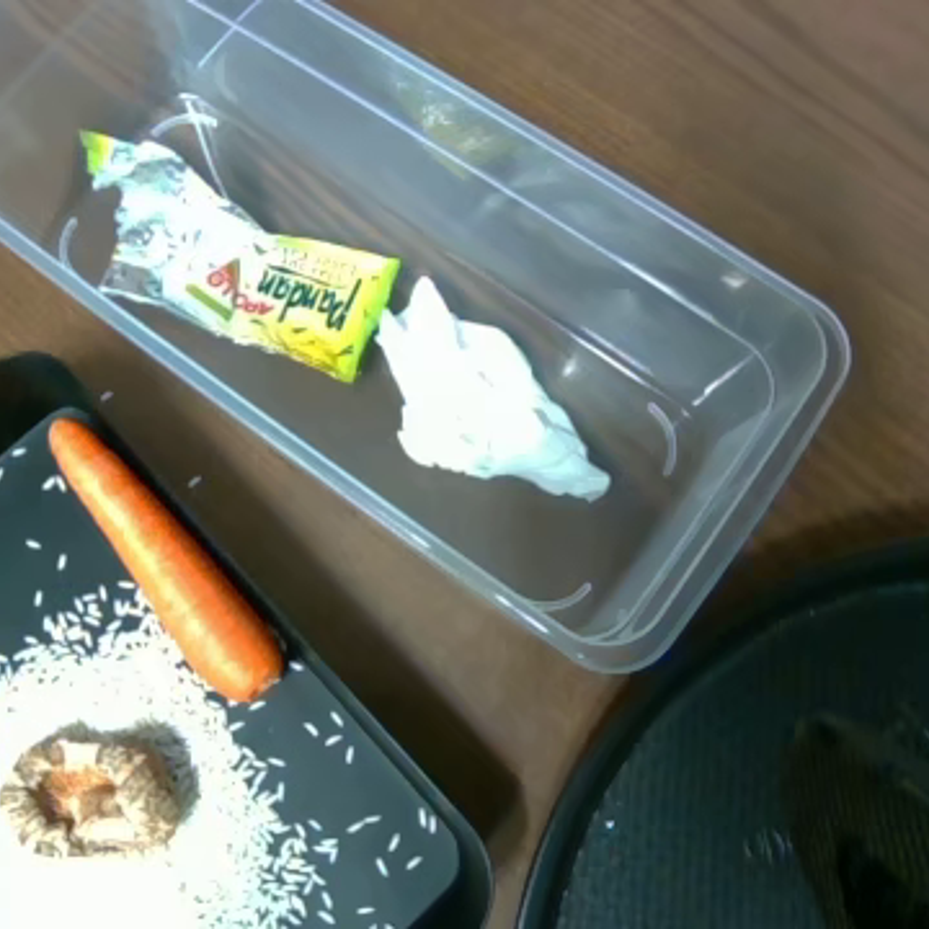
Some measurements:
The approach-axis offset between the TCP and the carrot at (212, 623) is 18 cm.
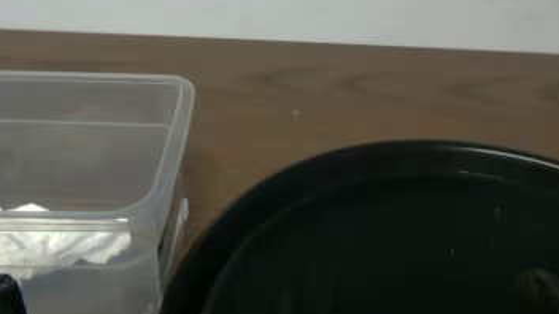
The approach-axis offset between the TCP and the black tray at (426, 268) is 17 cm.
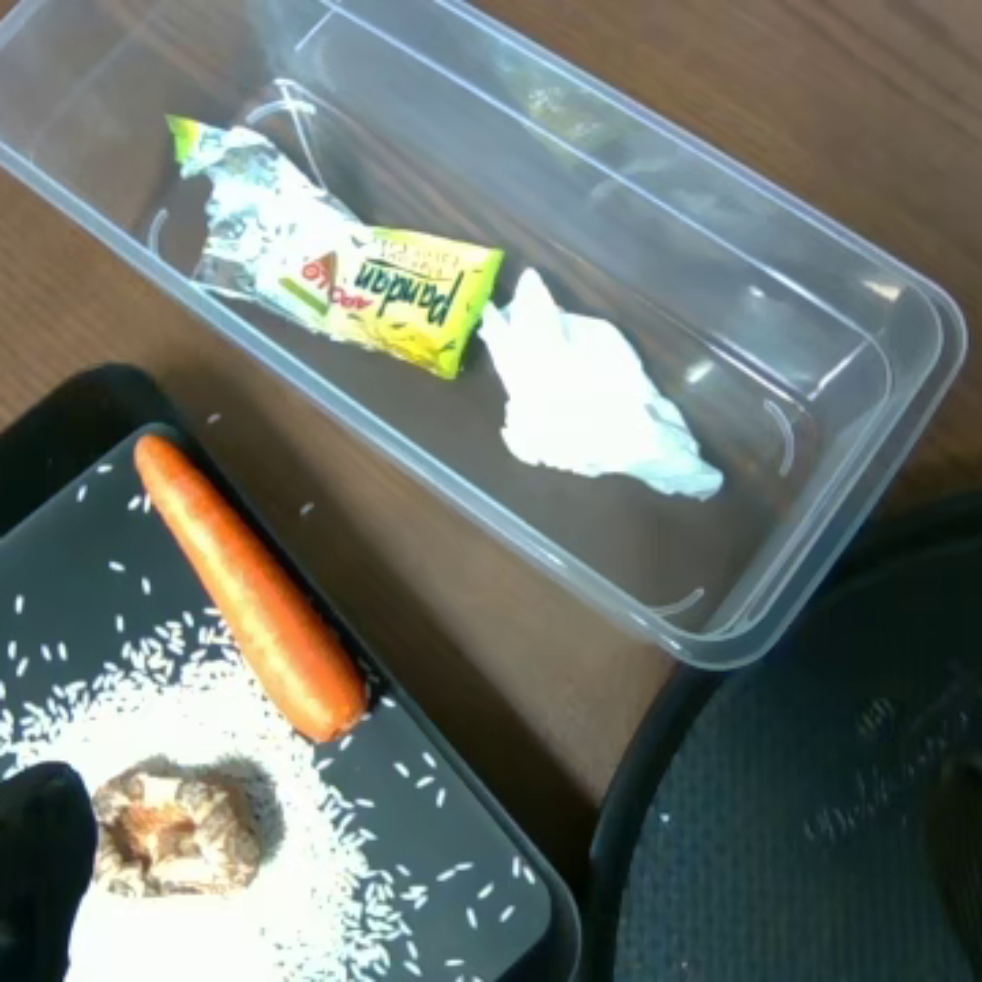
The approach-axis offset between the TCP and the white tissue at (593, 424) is 22 cm.
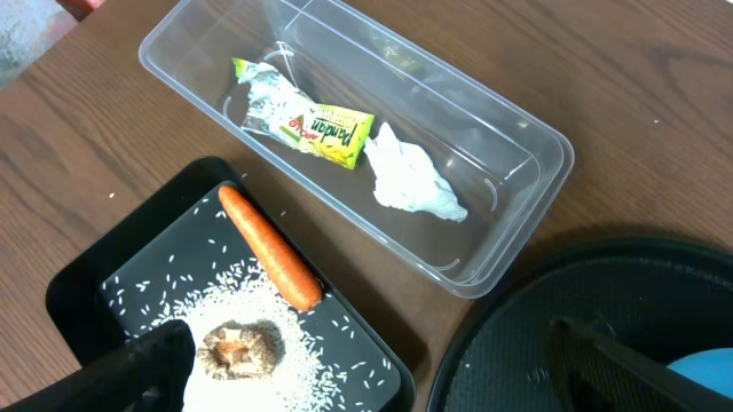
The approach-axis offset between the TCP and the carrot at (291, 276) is 18 cm.
